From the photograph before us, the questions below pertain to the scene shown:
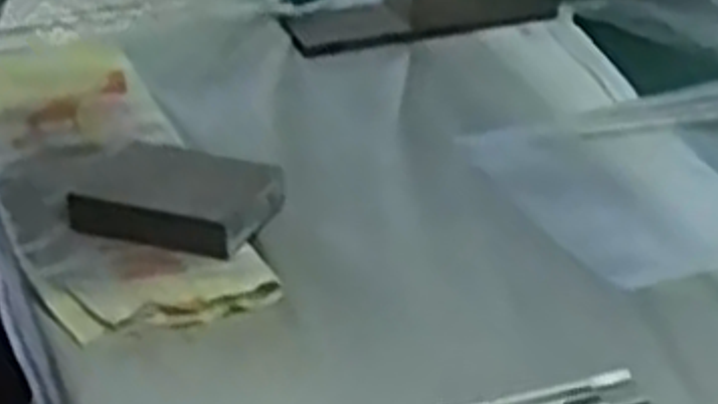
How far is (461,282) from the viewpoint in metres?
0.731

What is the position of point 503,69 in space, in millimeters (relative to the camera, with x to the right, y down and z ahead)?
(105, -96, 982)

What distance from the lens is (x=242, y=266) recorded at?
28.39 inches

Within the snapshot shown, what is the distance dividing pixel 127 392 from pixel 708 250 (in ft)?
1.103

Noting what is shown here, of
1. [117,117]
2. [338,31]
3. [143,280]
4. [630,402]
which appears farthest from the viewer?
[338,31]

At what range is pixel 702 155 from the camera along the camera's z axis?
87.0 centimetres

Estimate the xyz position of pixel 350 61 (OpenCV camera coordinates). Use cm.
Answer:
(-0.5, -10.1, 98.3)

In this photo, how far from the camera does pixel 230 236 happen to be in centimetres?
73.3

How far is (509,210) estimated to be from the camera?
798 millimetres

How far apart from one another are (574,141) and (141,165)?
0.286 metres

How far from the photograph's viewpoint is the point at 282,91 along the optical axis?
3.056 ft

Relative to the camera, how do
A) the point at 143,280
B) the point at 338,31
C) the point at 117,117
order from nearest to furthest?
the point at 143,280, the point at 117,117, the point at 338,31

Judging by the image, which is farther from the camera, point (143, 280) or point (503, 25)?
point (503, 25)

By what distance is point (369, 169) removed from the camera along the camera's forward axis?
822mm

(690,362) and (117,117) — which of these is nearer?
(690,362)

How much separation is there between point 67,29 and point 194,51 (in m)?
0.091

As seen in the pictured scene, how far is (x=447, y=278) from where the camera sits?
0.733 metres

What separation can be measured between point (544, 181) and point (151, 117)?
246 millimetres

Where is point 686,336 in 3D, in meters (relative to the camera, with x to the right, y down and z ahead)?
(0.172, 0.071, 0.701)

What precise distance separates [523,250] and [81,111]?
0.306m

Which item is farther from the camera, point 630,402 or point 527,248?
point 527,248

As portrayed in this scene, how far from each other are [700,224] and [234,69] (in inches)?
13.75

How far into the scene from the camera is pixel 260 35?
1.017 m
